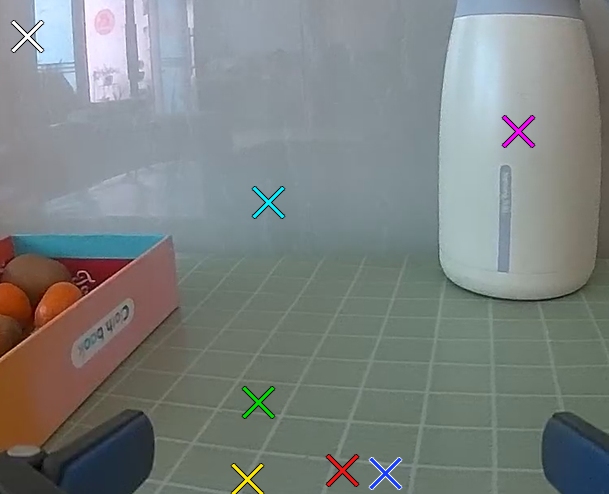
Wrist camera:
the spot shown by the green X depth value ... 12.8 inches
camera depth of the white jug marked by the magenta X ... 15.6 inches
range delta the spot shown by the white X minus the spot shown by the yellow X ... 14.9 inches
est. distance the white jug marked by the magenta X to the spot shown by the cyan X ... 11.0 inches
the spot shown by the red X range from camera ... 10.4 inches
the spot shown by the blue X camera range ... 10.1 inches
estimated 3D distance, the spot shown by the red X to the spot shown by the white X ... 24.6 inches
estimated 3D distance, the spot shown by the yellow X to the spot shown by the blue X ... 2.5 inches
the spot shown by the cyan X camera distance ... 23.8 inches
